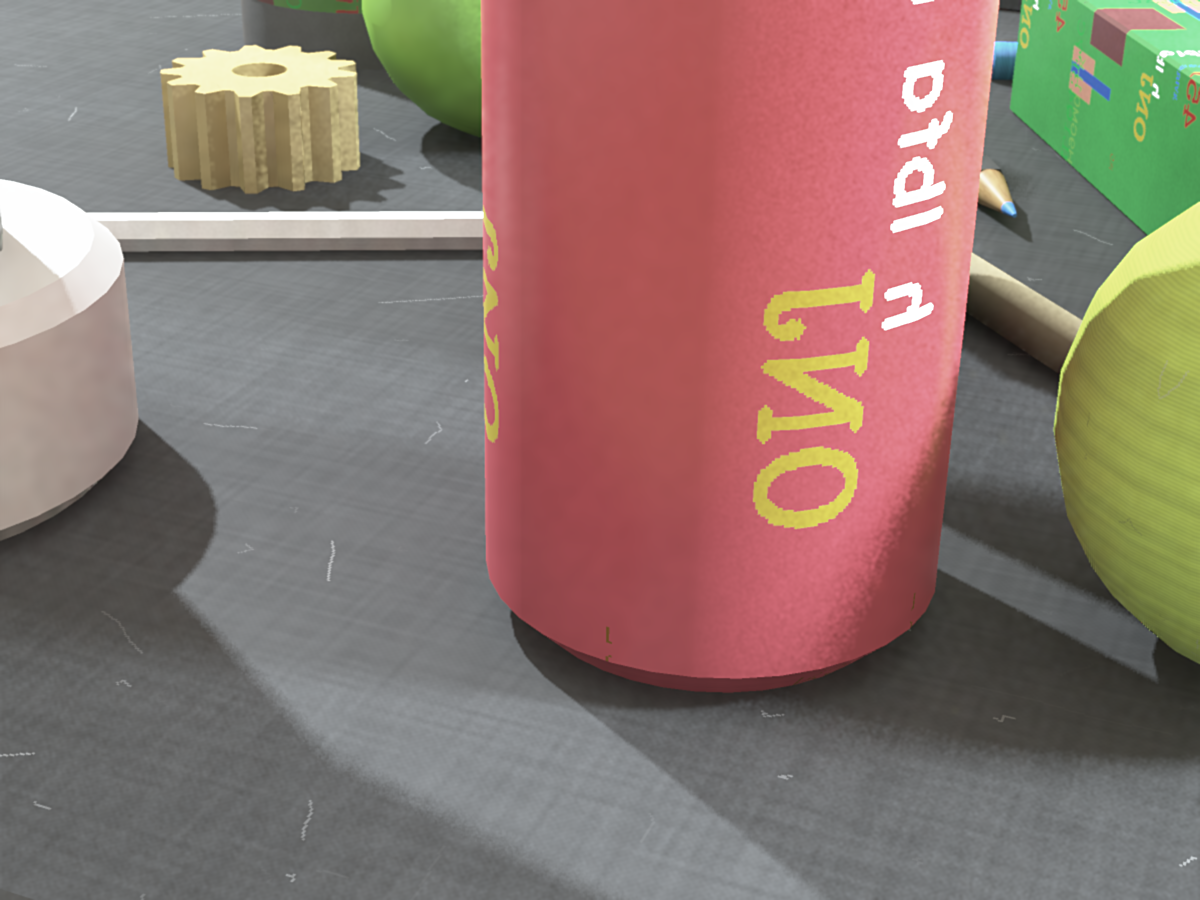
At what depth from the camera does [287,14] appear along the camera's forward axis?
0.513 metres

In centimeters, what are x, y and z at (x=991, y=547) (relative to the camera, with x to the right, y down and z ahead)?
(5.7, 1.4, 28.3)

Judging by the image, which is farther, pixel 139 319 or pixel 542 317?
pixel 139 319

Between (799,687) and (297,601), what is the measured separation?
0.070 meters

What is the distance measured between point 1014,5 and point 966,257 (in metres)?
0.378

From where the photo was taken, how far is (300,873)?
213 millimetres

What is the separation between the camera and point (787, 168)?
0.690 feet

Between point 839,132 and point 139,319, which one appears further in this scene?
point 139,319

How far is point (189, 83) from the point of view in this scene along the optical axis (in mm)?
420

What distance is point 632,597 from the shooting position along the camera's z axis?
0.776ft

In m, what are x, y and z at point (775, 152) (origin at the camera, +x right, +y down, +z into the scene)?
(0.019, -0.032, 0.209)

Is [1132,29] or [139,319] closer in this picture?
[139,319]

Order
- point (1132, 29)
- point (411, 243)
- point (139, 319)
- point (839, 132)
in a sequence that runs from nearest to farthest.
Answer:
1. point (839, 132)
2. point (139, 319)
3. point (411, 243)
4. point (1132, 29)

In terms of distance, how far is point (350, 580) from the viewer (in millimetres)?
271

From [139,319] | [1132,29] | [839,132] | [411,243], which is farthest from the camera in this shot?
[1132,29]

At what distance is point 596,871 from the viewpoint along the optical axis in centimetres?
21.4

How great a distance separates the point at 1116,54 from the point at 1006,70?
0.094 metres

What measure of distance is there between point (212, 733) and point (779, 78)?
10.5 cm

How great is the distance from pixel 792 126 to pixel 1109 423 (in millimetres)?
57

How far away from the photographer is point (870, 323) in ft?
0.730

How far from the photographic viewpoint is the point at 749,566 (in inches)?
9.13

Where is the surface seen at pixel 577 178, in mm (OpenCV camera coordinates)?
(-3, -31, 217)
